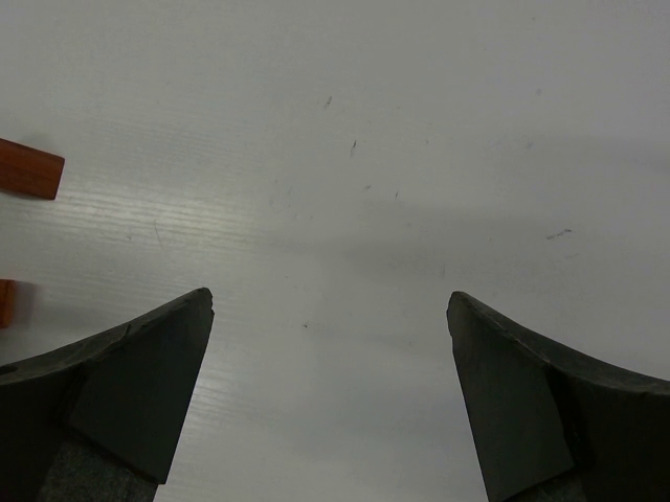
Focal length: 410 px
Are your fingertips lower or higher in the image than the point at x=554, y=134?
lower
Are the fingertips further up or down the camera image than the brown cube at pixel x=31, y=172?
down
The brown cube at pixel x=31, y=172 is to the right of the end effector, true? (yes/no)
no
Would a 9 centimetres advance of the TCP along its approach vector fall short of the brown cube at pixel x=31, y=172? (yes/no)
yes
